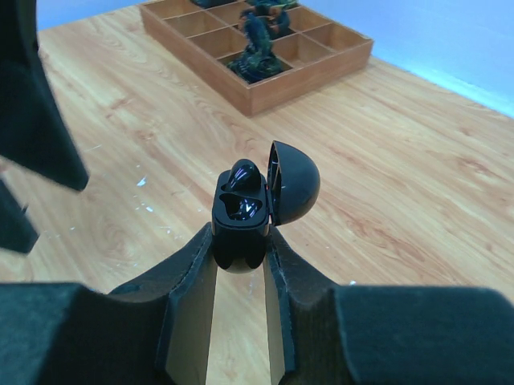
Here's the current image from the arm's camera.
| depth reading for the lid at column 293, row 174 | 11 cm |
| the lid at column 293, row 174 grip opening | 2 cm |
